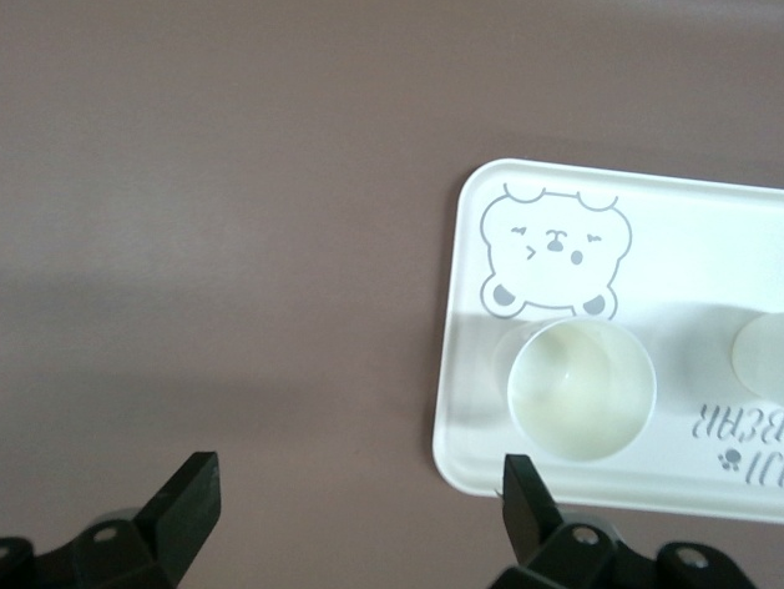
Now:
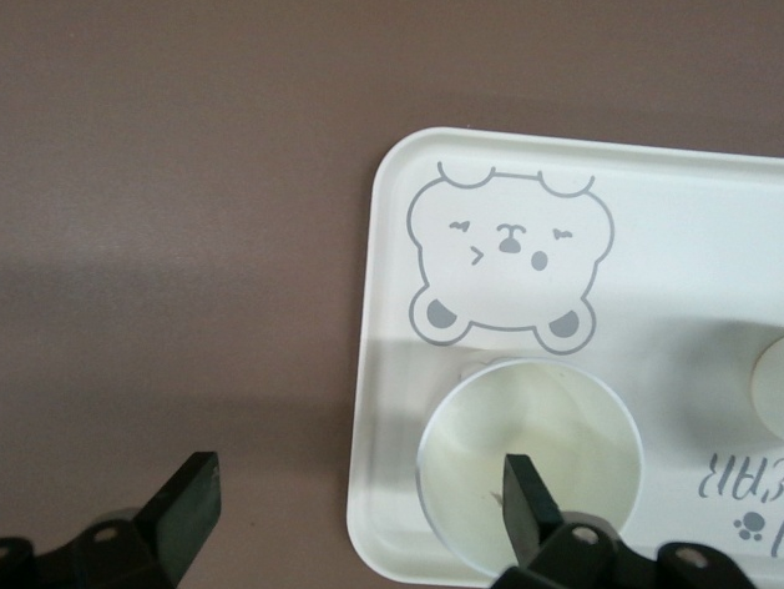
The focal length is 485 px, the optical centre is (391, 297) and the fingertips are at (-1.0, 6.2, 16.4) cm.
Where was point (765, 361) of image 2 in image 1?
[743, 335]
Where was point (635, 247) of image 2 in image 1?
[647, 249]
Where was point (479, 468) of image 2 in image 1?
[530, 410]
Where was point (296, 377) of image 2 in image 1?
[395, 341]
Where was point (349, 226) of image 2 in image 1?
[437, 229]
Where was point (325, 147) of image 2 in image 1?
[420, 171]
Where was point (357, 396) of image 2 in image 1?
[443, 354]
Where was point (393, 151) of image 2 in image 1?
[473, 175]
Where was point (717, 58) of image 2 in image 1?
[709, 111]
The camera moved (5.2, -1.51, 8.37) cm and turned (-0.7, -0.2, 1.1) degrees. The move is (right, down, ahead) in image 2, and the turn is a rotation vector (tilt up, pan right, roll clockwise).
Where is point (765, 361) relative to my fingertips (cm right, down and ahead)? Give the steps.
Same point in image 1: (743, 335)
Lens distortion: small
With the camera's turn undone = (743, 335) rotated by (0.7, 0.2, -1.1) degrees = (746, 322)
Disparity in y = 322 - 361 = -39 px
Pixels from centre = 322 - 297 = 25 px
Depth = (focal length · move down - pixels from centre · move ahead) / disparity = (485 · (-1.51) - 25 · 8.37) / (-39) = (-732.35 - 209.25) / (-39) = -941.6 / (-39) = 24.1 cm
Right of the camera ≈ 18.8 cm
Down from the camera ≈ 3.2 cm
Offset = (right, down, depth) - fingertips = (18.8, 3.2, 24.1) - (-1.0, 6.2, 16.4) = (19.8, -3.0, 7.7) cm
Is that point where the fingertips would close? no
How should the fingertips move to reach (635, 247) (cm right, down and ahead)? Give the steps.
Same point in image 1: (647, 249)
Lens distortion: small, but the shift is too small to rely on once the turn is undone
Depth by eye ≈ 24.1 cm
Right of the camera = (x - centre x) · depth / focal length = (635 - 391) · 24.1 / 485 = 12.1 cm
Down from the camera = (y - centre y) · depth / focal length = (247 - 297) · 24.1 / 485 = -2.5 cm
Offset = (right, down, depth) - fingertips = (12.1, -2.5, 24.1) - (-1.0, 6.2, 16.4) = (13.1, -8.7, 7.7) cm
Is that point where the fingertips would close? no
